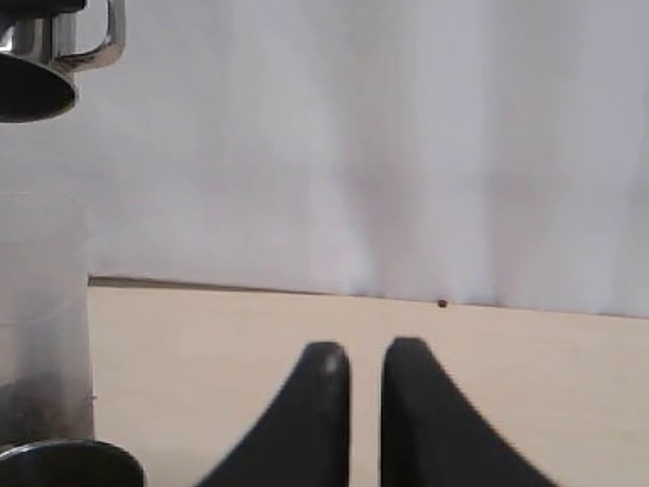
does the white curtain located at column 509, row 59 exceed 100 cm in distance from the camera no
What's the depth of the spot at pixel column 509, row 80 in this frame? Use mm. About 644 mm.
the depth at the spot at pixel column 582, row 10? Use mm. It's about 614 mm away.
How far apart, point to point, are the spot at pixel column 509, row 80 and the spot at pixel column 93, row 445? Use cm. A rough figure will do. Estimated: 42 cm.
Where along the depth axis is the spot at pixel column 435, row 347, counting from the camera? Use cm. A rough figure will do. About 66 cm.
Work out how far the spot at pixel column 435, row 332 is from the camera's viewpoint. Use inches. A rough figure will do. It's about 27 in away.
